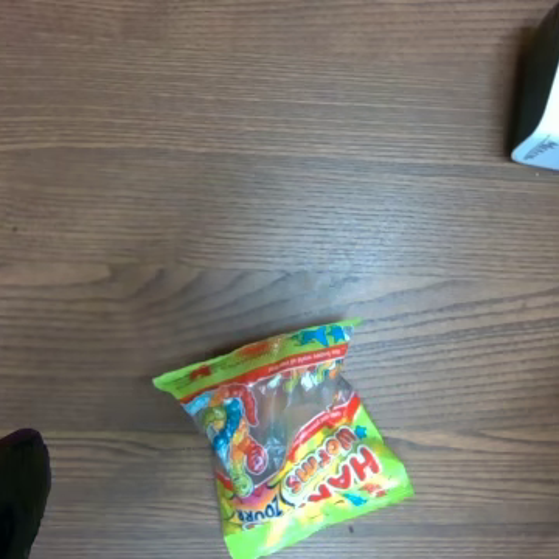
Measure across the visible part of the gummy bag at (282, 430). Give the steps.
True span ≈ 14.4 cm
Endpoints: (253, 345), (317, 530)
Span in pixels = √((317 - 253)² + (530 - 345)²) = 196 px
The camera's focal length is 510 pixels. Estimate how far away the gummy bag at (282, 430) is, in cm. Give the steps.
Depth = focal length · true span / span in pixels = 510 · 14.4 / 196 = 37.5 cm
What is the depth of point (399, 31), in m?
0.405
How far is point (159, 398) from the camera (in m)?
0.376
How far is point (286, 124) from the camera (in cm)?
39.3
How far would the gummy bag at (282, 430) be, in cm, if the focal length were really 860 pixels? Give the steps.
Depth = focal length · true span / span in pixels = 860 · 14.4 / 196 = 63.2 cm
